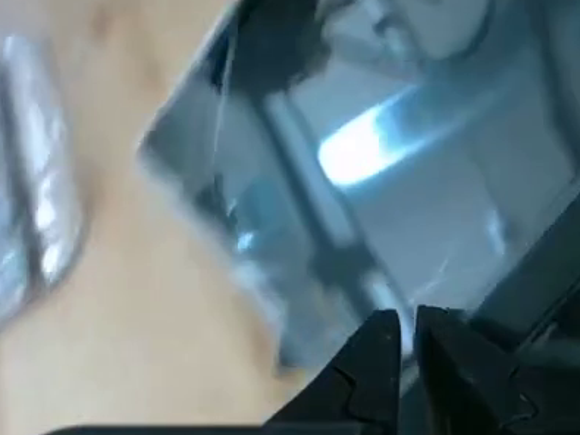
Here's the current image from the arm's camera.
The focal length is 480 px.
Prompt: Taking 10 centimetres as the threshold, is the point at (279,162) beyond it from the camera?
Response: Yes.

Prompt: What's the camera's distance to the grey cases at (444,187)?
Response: 13.0 centimetres.

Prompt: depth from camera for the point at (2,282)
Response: 24.7 centimetres.

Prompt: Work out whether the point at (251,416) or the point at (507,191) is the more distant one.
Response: The point at (251,416).

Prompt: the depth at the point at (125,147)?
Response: 21.7 centimetres.

